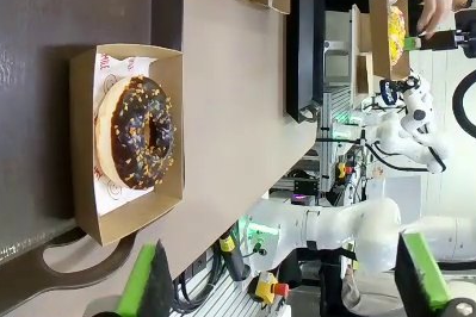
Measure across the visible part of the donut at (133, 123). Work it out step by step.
Real size ≈ 8.9 cm
Opposite edges: (134, 76), (134, 188)
Size in the image = 188 − 76 = 112 px
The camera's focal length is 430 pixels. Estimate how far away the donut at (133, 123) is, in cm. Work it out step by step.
Depth = focal length × real size / size in the image = 430 × 8.9 / 112 = 34.2 cm
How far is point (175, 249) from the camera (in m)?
0.456
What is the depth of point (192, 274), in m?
0.786
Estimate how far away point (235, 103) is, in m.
0.644
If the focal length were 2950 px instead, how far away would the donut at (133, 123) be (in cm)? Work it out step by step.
Depth = focal length × real size / size in the image = 2950 × 8.9 / 112 = 234.4 cm
